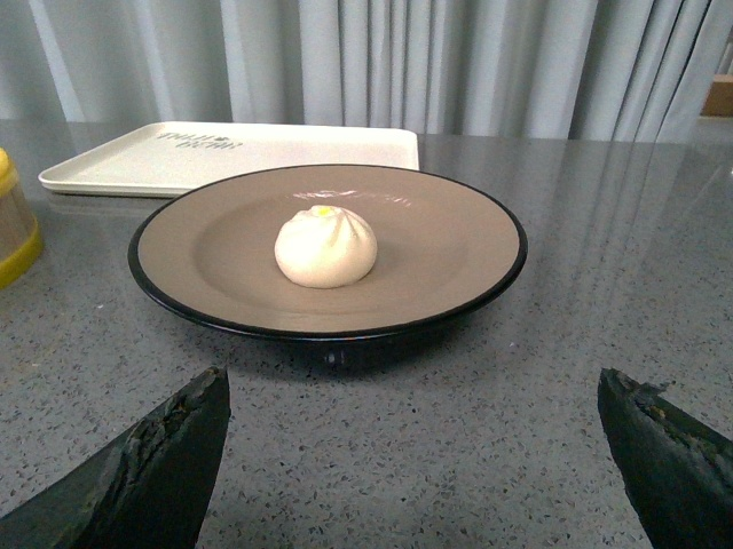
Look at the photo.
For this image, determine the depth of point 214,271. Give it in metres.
Maybe 0.264 metres.
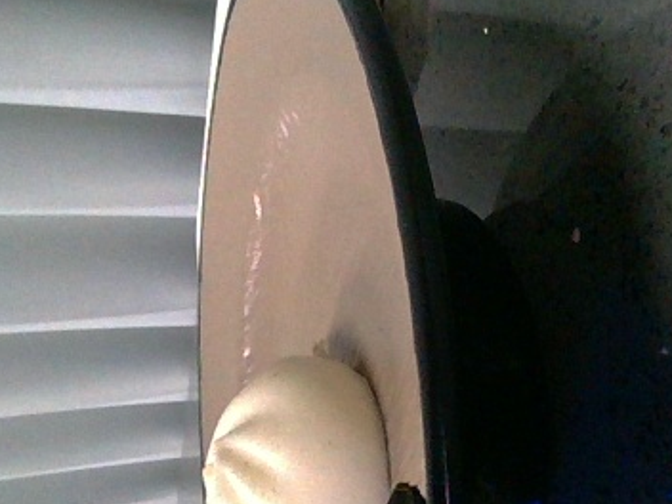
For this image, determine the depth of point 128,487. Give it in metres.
Maybe 1.079 metres.
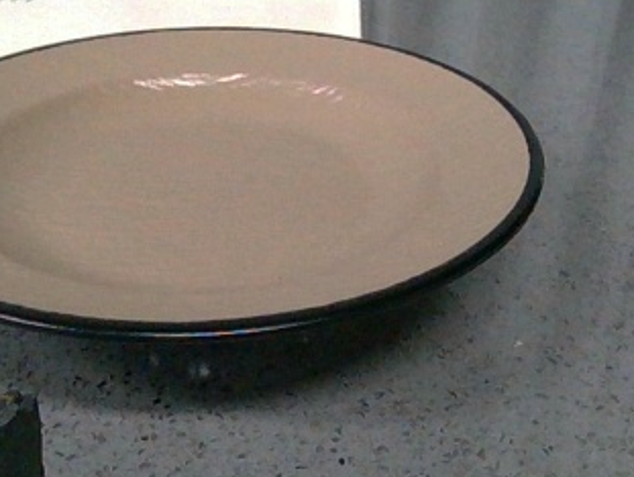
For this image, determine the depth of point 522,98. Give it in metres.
Maybe 0.450 metres.
